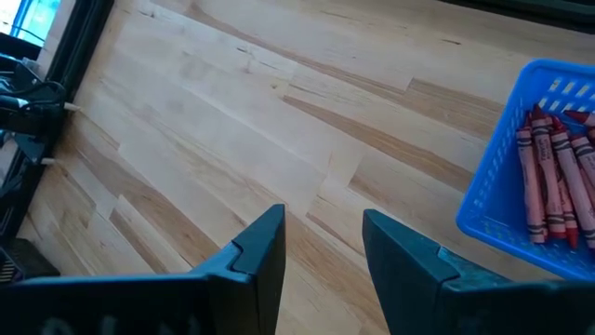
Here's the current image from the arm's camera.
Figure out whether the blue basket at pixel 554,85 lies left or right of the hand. Confirmed: right.
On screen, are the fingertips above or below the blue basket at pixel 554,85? The fingertips appear below the blue basket at pixel 554,85 in the image.
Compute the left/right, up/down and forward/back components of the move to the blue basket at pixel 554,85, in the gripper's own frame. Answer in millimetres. In the end effector's own frame, reaching the blue basket at pixel 554,85 takes a move of 147 millimeters to the right, 38 millimeters up and 99 millimeters forward.
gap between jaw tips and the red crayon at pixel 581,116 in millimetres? Around 202 millimeters to the red crayon at pixel 581,116.
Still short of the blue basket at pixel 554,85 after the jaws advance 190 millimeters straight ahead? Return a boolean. False
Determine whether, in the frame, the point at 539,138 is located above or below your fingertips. The point at 539,138 appears above the fingertips in the frame.
